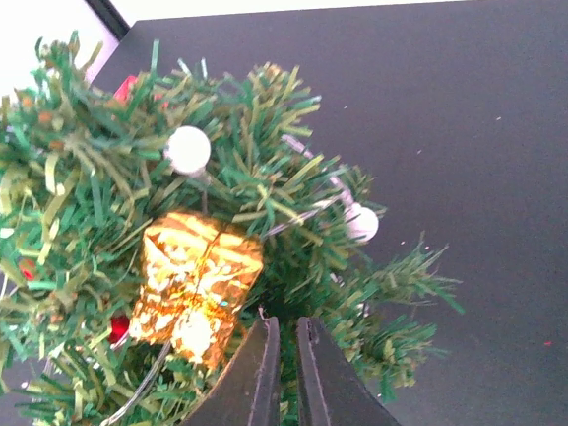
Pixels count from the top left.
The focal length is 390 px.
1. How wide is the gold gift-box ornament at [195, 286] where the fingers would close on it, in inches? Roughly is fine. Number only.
1
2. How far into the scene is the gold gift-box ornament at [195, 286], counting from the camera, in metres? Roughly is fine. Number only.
0.10
